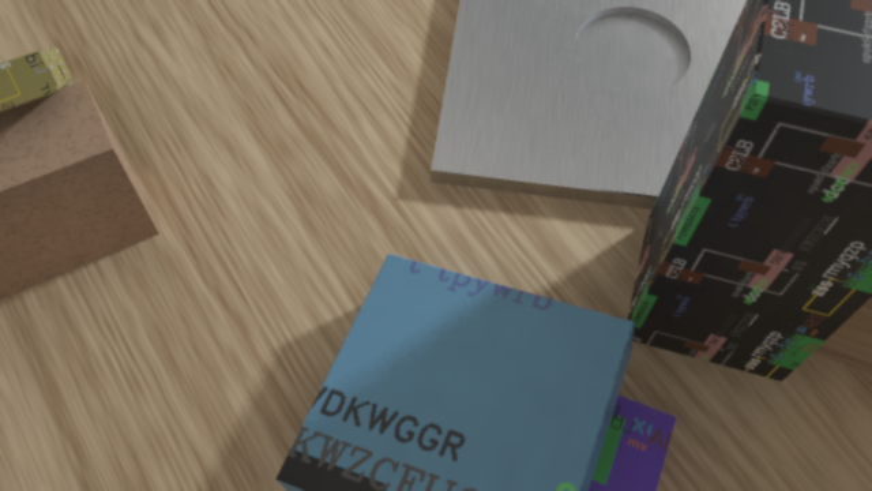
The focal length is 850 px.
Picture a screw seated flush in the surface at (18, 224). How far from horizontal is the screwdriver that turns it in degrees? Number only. 0
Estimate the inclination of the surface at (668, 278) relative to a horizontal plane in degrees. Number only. 90
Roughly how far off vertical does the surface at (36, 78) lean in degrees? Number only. 44
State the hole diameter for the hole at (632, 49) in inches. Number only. 1.9
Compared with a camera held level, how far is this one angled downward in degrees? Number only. 61
